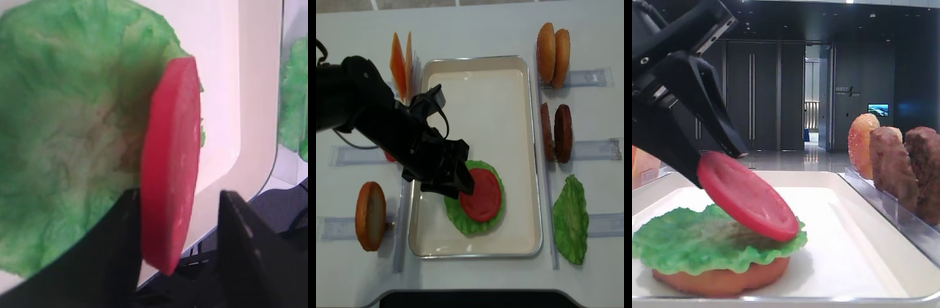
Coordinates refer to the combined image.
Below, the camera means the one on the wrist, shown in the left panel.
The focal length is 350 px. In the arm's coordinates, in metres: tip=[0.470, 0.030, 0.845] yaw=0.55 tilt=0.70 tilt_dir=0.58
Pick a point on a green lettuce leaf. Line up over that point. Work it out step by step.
Green lettuce leaf: pixel (42, 146)
Going straight down, the gripper lands at: (111, 158)
Gap right in the picture ≈ -0.027 m
Gap up in the picture ≈ 0.014 m
Picture right, in the arm's axes = (cos(yaw), sin(yaw)) = (cos(0.55), sin(0.55)) = (0.853, 0.523)
Picture up, in the arm's axes = (-sin(yaw), cos(yaw)) = (-0.523, 0.853)
Move = gap right × picture right + gap up × picture up = -0.027 × (0.853, 0.523) + 0.014 × (-0.523, 0.853) = (-0.030, -0.002) m
New position = tip + move = (0.470, 0.030) + (-0.030, -0.002) = (0.440, 0.028) m
Distance to move = √((-0.030)² + (-0.002)²) = 0.030 m
Lined up before moving (within 0.02 m)? 0.030 ≥ 0.02, so no
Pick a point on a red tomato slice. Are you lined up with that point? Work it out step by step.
Red tomato slice: pixel (172, 161)
Going straight down, the gripper lands at: (111, 158)
Gap right in the picture ≈ -0.010 m (as if seen from straight overhead; perspective puts the point's pixel right of the landing spot)
Gap up in the picture ≈ 0.022 m
Picture right, in the arm's axes = (cos(yaw), sin(yaw)) = (cos(0.55), sin(0.55)) = (0.853, 0.523)
Picture up, in the arm's axes = (-sin(yaw), cos(yaw)) = (-0.523, 0.853)
Move = gap right × picture right + gap up × picture up = -0.010 × (0.853, 0.523) + 0.022 × (-0.523, 0.853) = (-0.020, 0.014) m
New position = tip + move = (0.470, 0.030) + (-0.020, 0.014) = (0.450, 0.044) m
Distance to move = √((-0.020)² + 0.014²) = 0.024 m
Lined up (within 0.02 m)? 0.024 ≥ 0.02, so no
